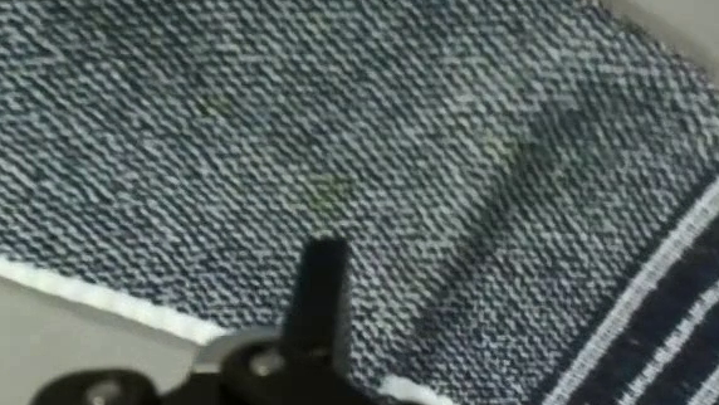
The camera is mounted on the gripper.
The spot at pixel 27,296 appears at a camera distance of 29.1 cm.
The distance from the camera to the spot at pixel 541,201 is 26.6 cm.
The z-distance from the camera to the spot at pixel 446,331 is 28.0 cm.
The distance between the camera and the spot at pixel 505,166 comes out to 26.1 cm.
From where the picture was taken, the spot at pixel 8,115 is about 26.7 cm away.
